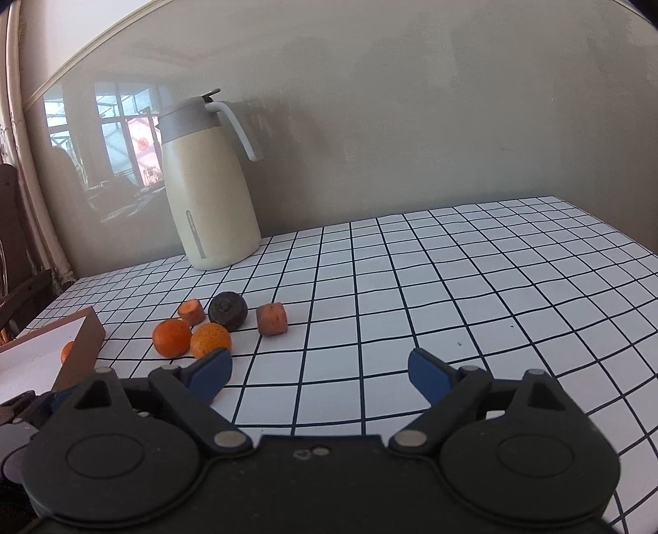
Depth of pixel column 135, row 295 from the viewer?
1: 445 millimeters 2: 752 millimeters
1
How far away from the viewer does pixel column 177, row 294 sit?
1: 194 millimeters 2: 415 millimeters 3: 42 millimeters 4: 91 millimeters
2
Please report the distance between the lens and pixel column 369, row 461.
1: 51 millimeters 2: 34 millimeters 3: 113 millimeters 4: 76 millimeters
1
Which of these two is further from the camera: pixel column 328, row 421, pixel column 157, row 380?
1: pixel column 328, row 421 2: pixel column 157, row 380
1
